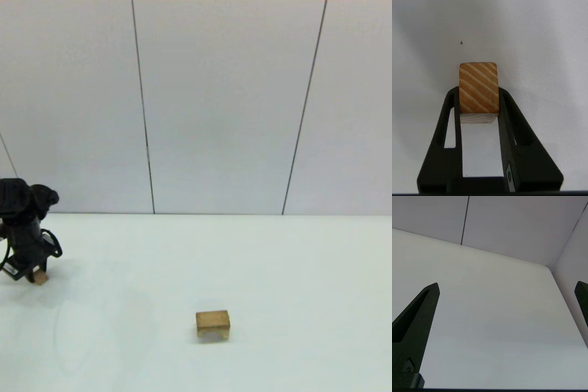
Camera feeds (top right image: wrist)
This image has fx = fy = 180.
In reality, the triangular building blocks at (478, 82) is 23 mm wide.
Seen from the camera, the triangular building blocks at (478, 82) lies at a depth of 105 mm.
